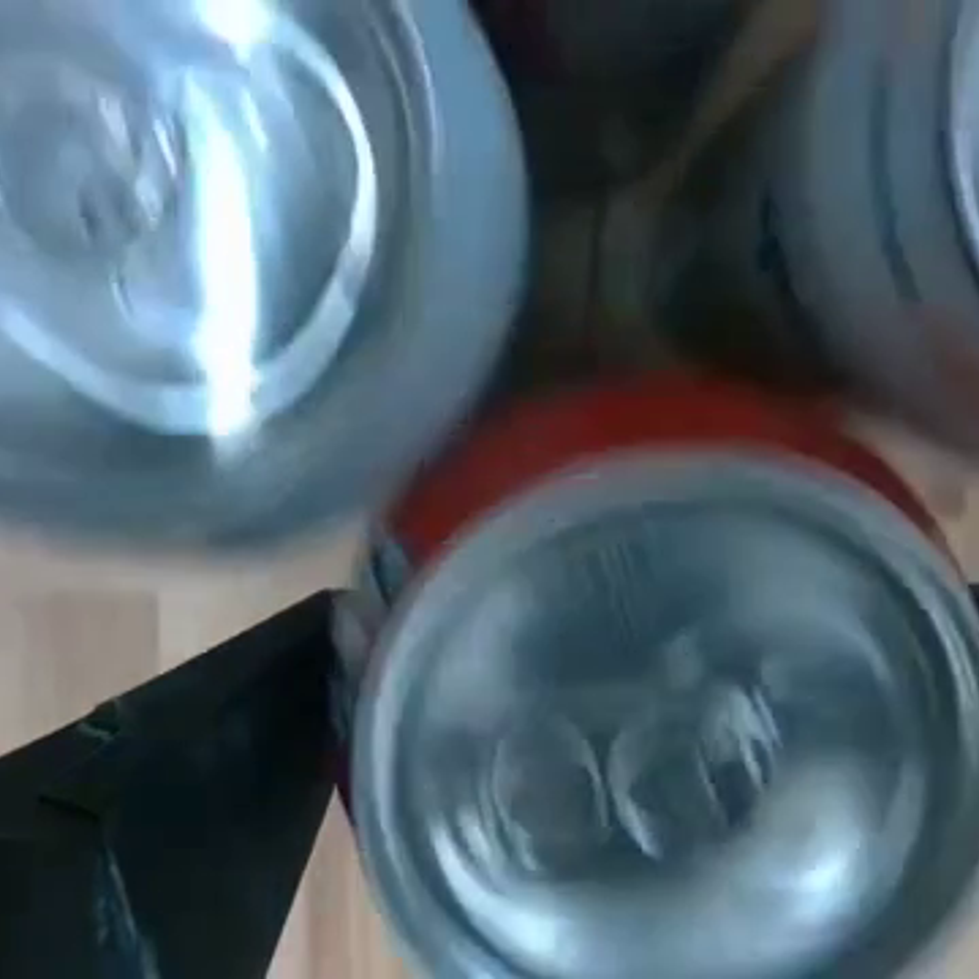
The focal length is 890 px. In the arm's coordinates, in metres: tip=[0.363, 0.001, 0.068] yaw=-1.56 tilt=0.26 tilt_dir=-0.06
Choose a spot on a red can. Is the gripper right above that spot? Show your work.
Red can: pixel (681, 765)
Where the gripper would land: (678, 636)
Gap right in the image: about -0.004 m
Gap up in the image: about 0.000 m
Image right, in the arm's axes = (cos(yaw), sin(yaw)) = (cos(-1.56), sin(-1.56)) = (0.011, -1.000)
Image up, in the arm's axes = (-sin(yaw), cos(yaw)) = (1.000, 0.011)
Move = gap right * image right + gap up * image up = -0.004 * (0.011, -1.000) + 0.000 * (1.000, 0.011) = (0.000, 0.004) m
Goal = tip + move = (0.363, 0.001) + (0.000, 0.004) = (0.363, 0.005) m
Length of the move = sqrt(0.000^2 + 0.004^2) = 0.004 m
Lined up (within 0.02 m)? 0.004 < 0.02, so yes
